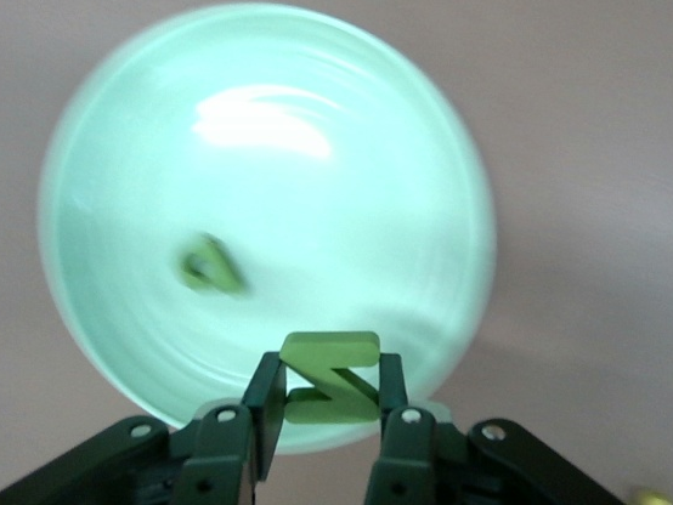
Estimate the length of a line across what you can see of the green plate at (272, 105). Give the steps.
Physical size: about 21.0 cm
Opposite edges: (40, 233), (486, 183)
Apparent size = sqrt((486 - 40)^2 + (233 - 183)^2) = 449 px
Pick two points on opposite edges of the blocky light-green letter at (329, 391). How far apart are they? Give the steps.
Physical size: about 3.0 cm
Opposite edges: (329, 333), (329, 423)
Apparent size = 423 - 333 = 90 px
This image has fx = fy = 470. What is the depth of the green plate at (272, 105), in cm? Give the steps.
Depth = focal length * physical size / apparent size = 470 * 21.0 / 449 = 22.0 cm
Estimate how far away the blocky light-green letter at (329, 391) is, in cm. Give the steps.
Depth = focal length * physical size / apparent size = 470 * 3.0 / 90 = 15.7 cm
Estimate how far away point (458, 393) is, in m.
0.238
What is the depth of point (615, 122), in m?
0.219
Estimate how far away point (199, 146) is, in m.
0.228
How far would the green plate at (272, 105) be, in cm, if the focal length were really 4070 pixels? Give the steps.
Depth = focal length * physical size / apparent size = 4070 * 21.0 / 449 = 190.4 cm
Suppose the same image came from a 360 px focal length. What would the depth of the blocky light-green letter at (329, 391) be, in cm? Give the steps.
Depth = focal length * physical size / apparent size = 360 * 3.0 / 90 = 12.0 cm
